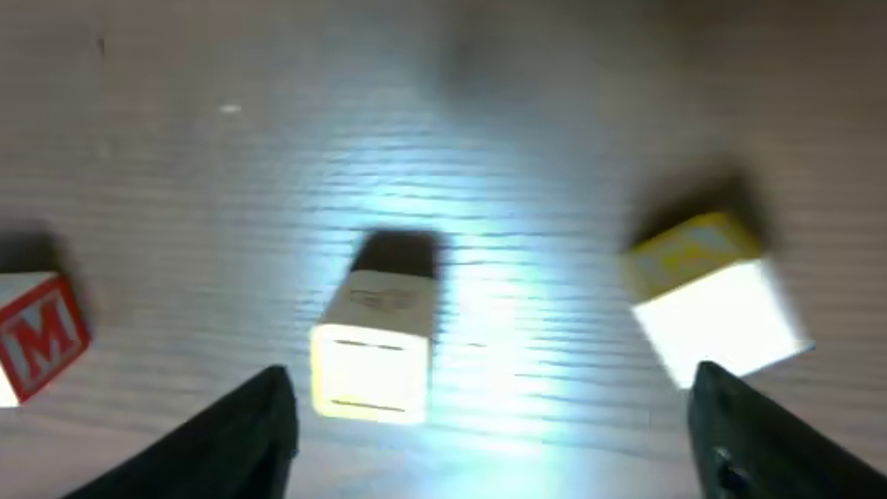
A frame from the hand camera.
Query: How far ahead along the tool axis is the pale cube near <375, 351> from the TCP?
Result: 1.8 in.
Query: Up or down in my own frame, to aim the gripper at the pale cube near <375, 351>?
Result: Down.
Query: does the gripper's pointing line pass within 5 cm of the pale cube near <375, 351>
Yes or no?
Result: Yes.
